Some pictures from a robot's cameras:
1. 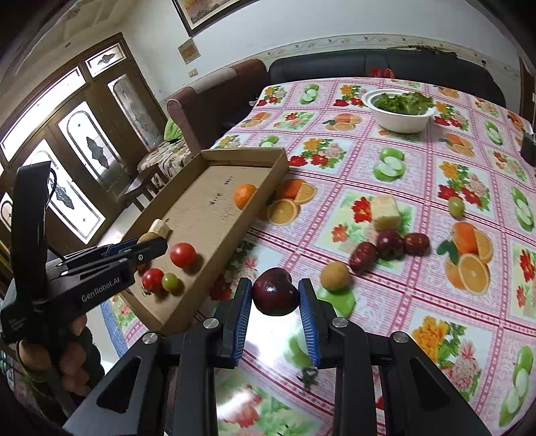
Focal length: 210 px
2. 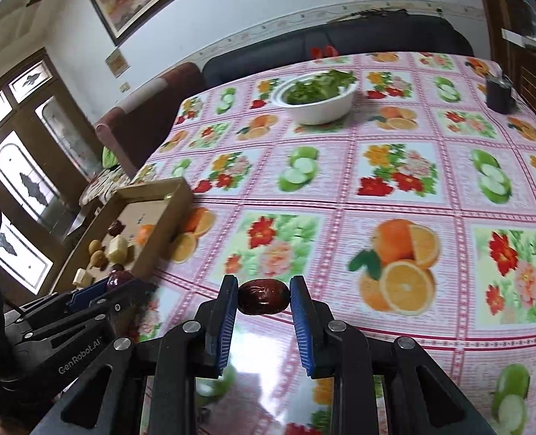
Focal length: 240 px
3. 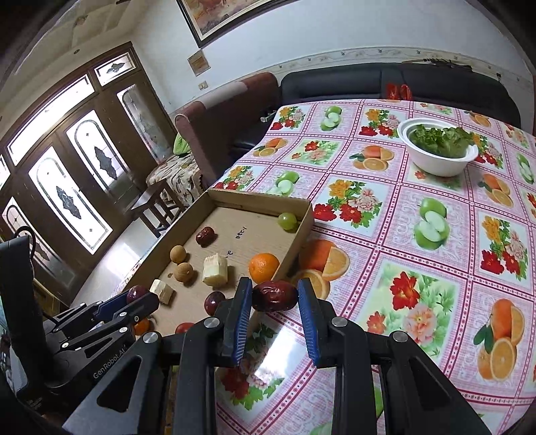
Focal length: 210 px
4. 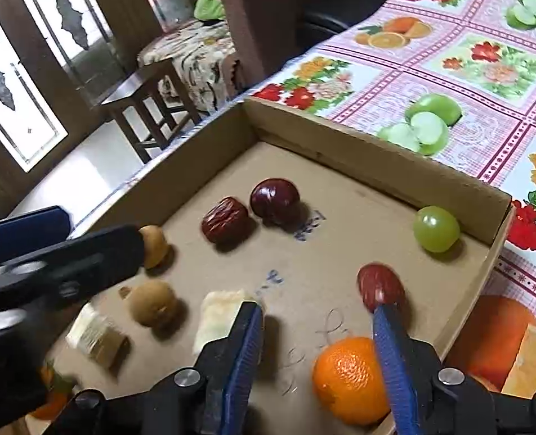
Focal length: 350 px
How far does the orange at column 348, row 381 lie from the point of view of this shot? Roughly 116 millimeters.
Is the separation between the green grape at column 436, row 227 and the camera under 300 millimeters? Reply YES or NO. YES.
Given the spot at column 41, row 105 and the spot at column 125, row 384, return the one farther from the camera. The spot at column 41, row 105 is the farther one.
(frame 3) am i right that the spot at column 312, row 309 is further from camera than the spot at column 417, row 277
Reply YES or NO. NO.
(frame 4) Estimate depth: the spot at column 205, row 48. The depth is 1697 millimeters.
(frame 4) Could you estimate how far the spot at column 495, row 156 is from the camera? Roughly 189 millimeters from the viewpoint.
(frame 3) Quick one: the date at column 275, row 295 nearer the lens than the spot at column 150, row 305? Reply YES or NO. YES.
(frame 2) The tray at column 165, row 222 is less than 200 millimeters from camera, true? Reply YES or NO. NO.
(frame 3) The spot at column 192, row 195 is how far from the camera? 1763 millimeters, roughly.
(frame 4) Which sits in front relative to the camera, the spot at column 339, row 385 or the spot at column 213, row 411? Looks like the spot at column 213, row 411.
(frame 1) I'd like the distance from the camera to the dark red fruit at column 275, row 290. Depth: 113 millimeters.
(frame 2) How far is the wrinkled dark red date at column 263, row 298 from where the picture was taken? 115 millimeters, roughly.
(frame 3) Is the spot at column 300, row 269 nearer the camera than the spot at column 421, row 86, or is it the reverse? The spot at column 300, row 269 is in front.
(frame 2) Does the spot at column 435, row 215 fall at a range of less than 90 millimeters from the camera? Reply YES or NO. NO.
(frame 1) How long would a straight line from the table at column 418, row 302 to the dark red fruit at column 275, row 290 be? It's about 136 millimeters.
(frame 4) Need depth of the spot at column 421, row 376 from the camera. I'd say 75 millimeters.
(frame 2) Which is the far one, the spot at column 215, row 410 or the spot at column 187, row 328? That's the spot at column 215, row 410.
